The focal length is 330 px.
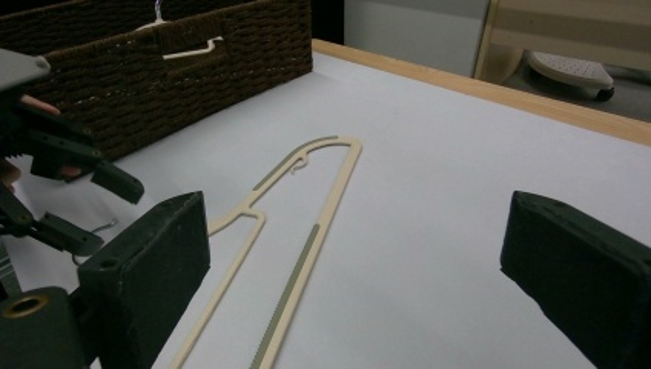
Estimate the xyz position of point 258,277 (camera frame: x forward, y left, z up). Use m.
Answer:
(0.254, 0.050, -0.071)

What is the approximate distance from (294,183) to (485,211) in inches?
6.99

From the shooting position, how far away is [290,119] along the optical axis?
42.8cm

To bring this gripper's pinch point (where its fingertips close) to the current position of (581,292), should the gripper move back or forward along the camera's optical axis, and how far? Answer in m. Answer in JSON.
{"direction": "back", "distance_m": 0.042}

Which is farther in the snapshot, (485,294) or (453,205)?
(453,205)

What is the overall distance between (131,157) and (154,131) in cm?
4.0

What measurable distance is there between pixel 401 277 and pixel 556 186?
0.179 metres

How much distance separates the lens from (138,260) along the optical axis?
0.063m

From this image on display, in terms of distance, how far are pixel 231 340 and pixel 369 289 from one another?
0.099m

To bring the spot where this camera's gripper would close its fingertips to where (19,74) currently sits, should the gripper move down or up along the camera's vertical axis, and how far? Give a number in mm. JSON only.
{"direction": "up", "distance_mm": 74}

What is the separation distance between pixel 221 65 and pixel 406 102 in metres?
0.243

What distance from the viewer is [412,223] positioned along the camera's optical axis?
283 millimetres

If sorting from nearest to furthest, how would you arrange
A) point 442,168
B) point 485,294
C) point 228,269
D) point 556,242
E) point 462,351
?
point 556,242 → point 462,351 → point 485,294 → point 228,269 → point 442,168

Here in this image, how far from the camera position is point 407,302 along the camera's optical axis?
23.0 cm

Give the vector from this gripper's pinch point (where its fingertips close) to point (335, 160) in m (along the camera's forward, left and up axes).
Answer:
(0.245, -0.002, 0.032)

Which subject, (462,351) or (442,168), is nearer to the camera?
(462,351)

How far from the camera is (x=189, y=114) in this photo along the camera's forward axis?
0.421 metres

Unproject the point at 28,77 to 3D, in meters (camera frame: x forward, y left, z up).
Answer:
(0.206, 0.184, 0.066)

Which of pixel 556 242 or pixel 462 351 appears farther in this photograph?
pixel 462 351

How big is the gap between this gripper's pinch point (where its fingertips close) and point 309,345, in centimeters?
14.0

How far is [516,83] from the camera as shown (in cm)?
170.0

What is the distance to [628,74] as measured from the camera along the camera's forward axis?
1678 mm

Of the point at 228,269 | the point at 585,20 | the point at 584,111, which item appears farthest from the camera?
the point at 585,20

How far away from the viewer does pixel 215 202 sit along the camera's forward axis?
1.052 feet

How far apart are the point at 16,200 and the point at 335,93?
0.363 meters

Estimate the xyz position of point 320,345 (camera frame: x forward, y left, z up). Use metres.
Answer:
(0.212, 0.003, -0.102)

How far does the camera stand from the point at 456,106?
423mm
